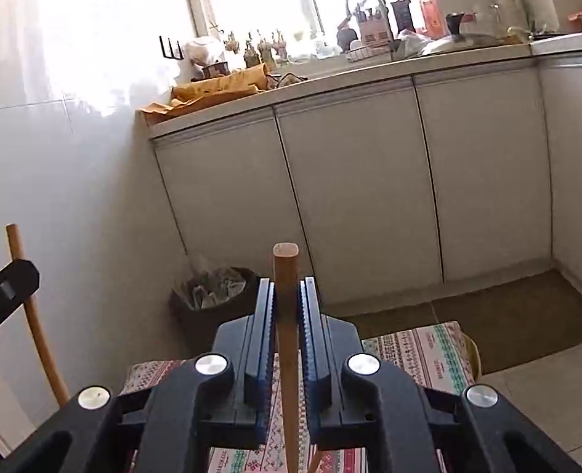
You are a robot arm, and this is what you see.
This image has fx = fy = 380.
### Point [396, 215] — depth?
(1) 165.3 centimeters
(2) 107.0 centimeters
(2)

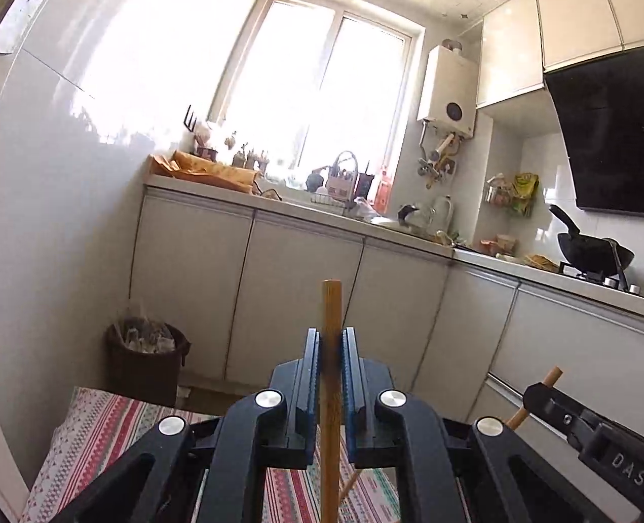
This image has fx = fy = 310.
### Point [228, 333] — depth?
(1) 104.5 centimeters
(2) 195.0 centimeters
(1)

